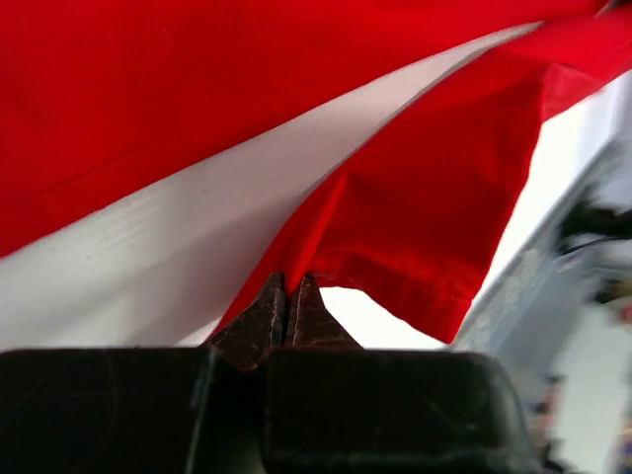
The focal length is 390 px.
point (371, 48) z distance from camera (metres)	0.22
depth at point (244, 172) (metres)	0.19
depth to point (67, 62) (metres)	0.13
